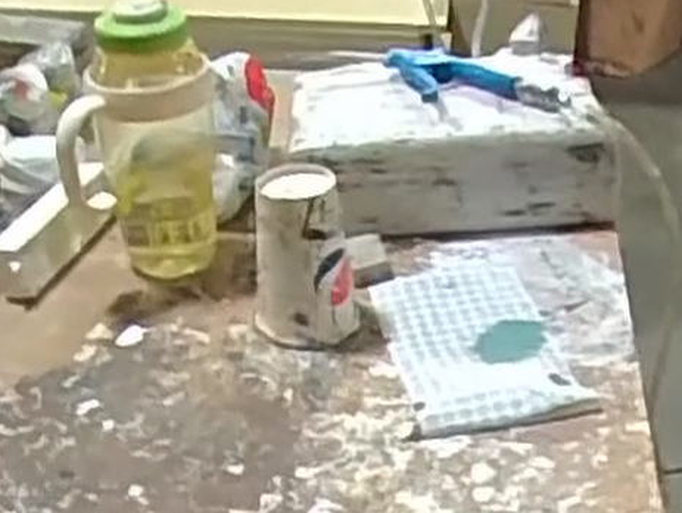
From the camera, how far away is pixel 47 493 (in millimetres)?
819

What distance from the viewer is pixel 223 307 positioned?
1.04 meters

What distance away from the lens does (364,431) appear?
0.85 meters

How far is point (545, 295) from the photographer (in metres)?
0.99

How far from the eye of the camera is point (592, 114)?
1.07 metres

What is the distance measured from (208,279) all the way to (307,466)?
0.29m

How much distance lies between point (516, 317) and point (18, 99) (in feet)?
2.05

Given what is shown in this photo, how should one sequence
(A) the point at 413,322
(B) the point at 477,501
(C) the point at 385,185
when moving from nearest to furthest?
1. (B) the point at 477,501
2. (A) the point at 413,322
3. (C) the point at 385,185

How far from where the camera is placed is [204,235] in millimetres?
1121

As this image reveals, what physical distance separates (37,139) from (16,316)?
237 mm

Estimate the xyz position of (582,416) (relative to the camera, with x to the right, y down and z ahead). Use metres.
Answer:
(0.169, 0.112, 0.835)

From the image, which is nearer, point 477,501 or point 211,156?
point 477,501

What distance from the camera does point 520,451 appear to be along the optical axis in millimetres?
809

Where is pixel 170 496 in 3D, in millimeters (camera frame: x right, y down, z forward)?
(-117, 164, 806)

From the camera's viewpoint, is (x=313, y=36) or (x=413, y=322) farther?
(x=313, y=36)

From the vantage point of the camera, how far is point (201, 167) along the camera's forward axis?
111.5 centimetres

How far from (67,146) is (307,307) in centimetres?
26.7

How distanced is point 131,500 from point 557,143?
1.632 ft

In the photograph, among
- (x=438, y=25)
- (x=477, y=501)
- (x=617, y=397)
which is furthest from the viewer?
(x=438, y=25)

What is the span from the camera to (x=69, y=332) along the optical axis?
1.03 meters

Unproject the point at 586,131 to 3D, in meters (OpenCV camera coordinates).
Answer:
(0.219, -0.111, 1.057)

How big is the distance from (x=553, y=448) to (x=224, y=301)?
1.165ft

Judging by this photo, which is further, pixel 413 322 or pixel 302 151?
pixel 302 151
